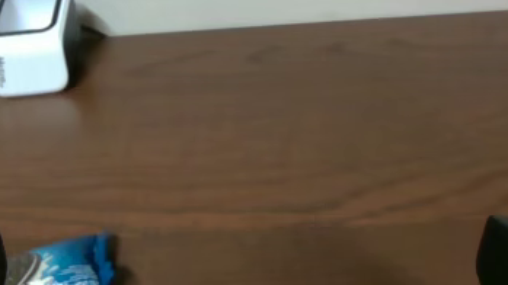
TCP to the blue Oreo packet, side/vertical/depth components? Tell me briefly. Roughly 0.100 metres left, 0.134 metres down and 0.126 metres forward.
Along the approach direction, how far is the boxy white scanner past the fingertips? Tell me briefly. 0.386 metres from the fingertips.
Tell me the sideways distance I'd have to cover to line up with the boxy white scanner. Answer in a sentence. It comes to 0.212 metres left.
